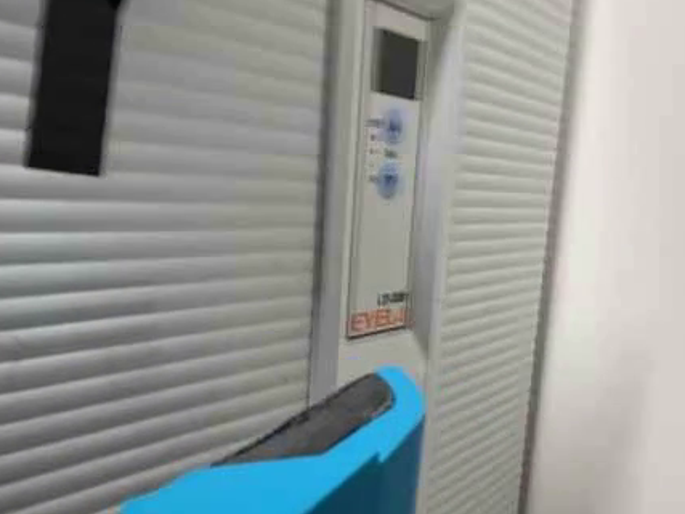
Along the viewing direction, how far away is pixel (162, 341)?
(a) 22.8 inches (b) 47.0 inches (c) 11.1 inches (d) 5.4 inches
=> (d)
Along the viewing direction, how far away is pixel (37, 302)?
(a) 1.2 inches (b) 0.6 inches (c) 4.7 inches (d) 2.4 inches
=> (c)
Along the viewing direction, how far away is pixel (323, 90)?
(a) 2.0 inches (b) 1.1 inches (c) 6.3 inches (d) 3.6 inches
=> (c)
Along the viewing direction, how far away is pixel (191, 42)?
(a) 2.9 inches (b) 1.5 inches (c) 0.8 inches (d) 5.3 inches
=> (d)
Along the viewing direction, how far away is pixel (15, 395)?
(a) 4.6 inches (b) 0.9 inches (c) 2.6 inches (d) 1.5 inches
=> (a)
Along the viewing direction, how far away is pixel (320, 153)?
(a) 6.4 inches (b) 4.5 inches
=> (a)
